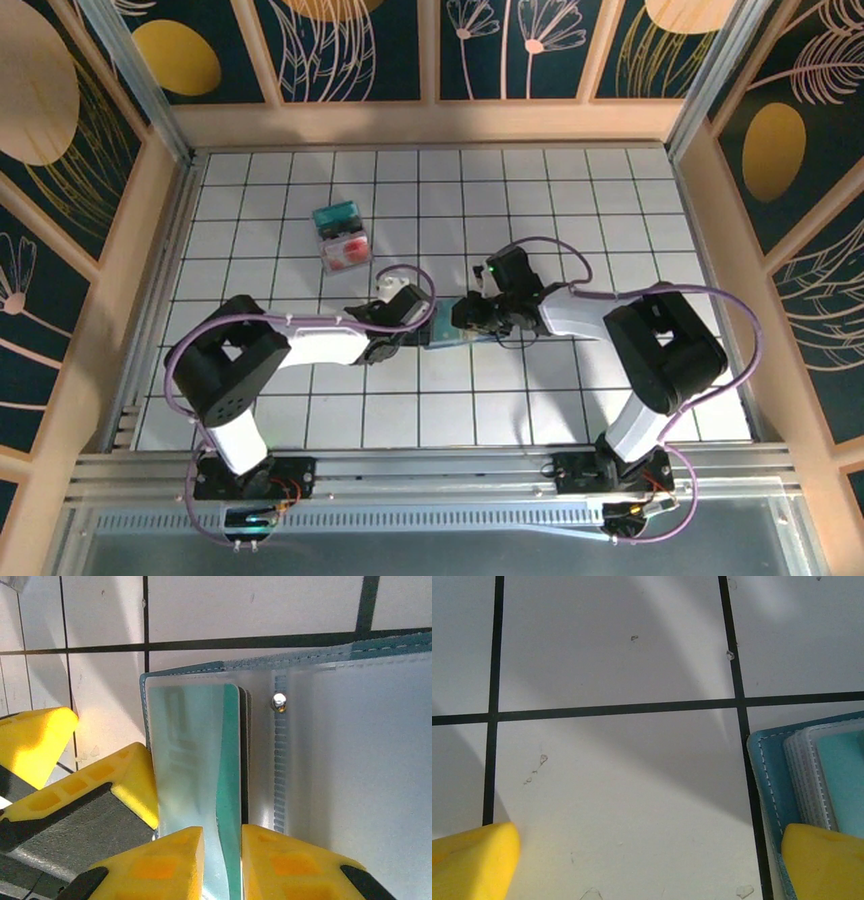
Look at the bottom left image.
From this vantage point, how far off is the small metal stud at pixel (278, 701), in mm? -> The z-distance from the camera to the small metal stud at pixel (278, 701) is 88 millimetres.
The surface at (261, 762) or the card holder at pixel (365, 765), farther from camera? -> Of the surface at (261, 762) and the card holder at pixel (365, 765), the one sitting further away is the surface at (261, 762).
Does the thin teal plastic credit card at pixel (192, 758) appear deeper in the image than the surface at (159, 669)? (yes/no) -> no
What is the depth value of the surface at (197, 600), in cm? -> The depth of the surface at (197, 600) is 10.9 centimetres.
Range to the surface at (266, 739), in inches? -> The camera sees the surface at (266, 739) at a depth of 3.7 inches.
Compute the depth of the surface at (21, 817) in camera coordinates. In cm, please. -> Measured from the camera, the surface at (21, 817) is 9.3 centimetres away.
